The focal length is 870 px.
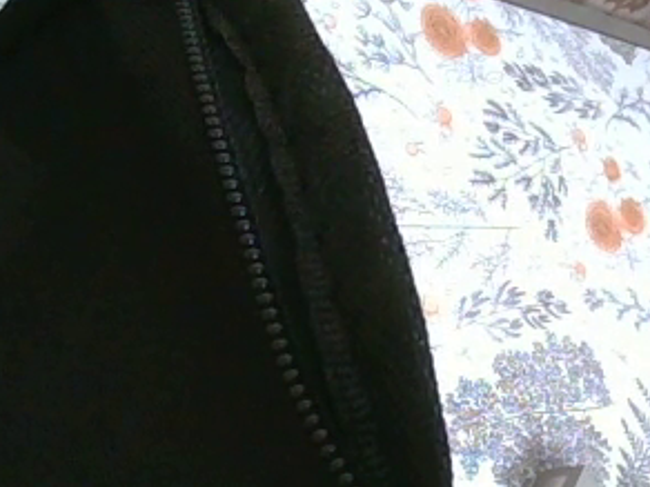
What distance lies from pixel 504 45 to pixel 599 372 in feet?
0.787

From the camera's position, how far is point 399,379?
80 millimetres

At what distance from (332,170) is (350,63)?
0.443 m

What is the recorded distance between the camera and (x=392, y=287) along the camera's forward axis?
8.4 cm

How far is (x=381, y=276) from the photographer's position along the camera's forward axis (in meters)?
0.084

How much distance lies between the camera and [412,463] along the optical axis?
0.256 ft

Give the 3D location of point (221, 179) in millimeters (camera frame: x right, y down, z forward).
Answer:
(-10, -6, 89)

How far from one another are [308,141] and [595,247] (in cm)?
54.9

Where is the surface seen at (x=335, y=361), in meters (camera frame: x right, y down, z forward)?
(0.001, 0.011, 0.082)

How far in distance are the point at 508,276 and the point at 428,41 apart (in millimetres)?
163

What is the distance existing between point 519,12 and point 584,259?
19.2cm

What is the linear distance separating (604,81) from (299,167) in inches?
25.30

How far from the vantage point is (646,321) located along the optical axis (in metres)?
0.613

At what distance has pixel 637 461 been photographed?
0.556 meters

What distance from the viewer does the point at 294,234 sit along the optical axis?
8.7 cm

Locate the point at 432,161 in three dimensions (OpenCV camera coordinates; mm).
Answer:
(67, -50, 533)

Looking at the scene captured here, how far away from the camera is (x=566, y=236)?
58.9 cm

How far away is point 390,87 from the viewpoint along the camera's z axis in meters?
0.533

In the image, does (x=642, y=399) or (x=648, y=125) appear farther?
(x=648, y=125)

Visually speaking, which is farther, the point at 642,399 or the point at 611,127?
the point at 611,127
